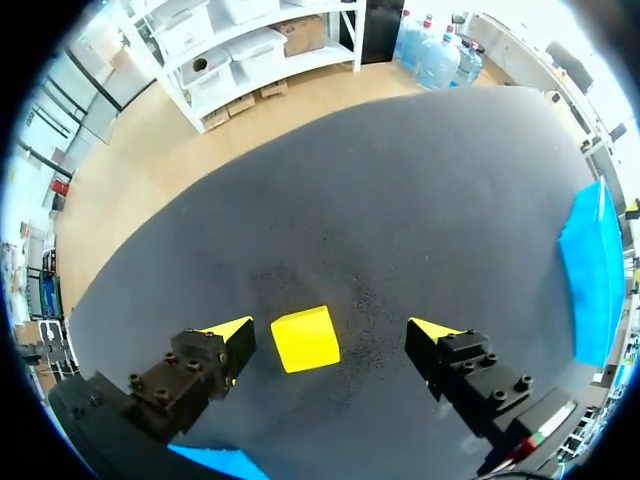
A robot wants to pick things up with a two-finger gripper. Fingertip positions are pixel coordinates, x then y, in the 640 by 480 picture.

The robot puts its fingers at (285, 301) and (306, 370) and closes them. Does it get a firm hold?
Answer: Yes

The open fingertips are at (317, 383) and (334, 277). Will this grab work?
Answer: Yes

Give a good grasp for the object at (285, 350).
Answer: [[269, 342], [352, 323]]

